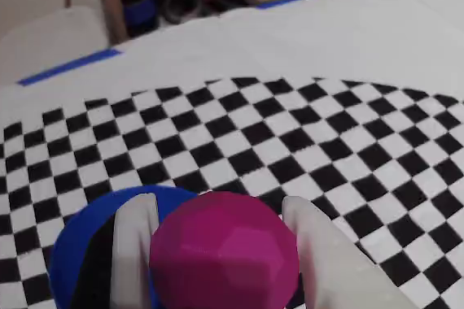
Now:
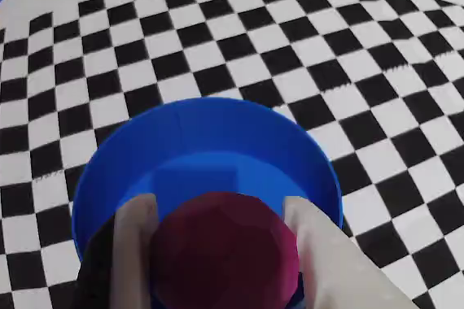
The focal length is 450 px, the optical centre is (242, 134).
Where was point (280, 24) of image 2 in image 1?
[205, 124]
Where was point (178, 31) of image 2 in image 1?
[123, 136]
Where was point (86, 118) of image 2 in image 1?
[56, 208]
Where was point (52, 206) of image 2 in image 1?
[34, 275]
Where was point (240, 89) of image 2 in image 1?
[174, 179]
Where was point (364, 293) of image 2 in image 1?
on the gripper
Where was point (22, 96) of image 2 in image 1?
[3, 191]
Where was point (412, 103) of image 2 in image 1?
[318, 176]
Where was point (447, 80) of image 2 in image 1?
[351, 152]
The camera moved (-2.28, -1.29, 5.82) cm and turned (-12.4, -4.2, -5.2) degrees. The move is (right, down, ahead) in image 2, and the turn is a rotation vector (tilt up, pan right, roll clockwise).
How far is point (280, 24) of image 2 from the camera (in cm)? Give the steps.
Same point in image 1: (205, 124)
Lens distortion: small
Corrected for the turn = (205, 124) rotated by (12.4, 4.2, 5.2) degrees = (243, 23)
Parallax in x = 243 − 280 = -37 px
Pixels from centre = 243 − 242 = 1 px
Depth = (focal length × move right − pixels from centre × move ahead) / parallax = (450 × (-2.28) − 1 × 5.82) / (-37) = (-1026 − 5.82) / (-37) = -1031.82 / (-37) = 27.9 cm
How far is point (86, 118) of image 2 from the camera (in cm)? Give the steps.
Same point in image 1: (56, 208)
Lens distortion: too large to triangulate
Depth ≈ 23.7 cm
